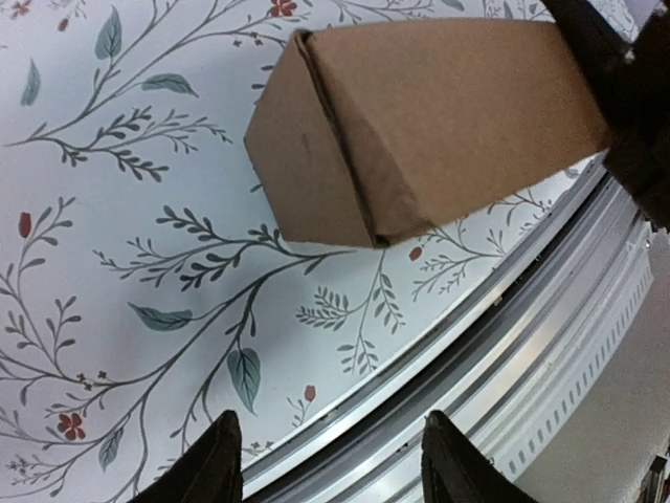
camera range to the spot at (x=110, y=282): 5.2 in
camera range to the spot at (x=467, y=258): 7.5 in
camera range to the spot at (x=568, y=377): 8.9 in
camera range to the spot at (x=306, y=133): 3.3 in
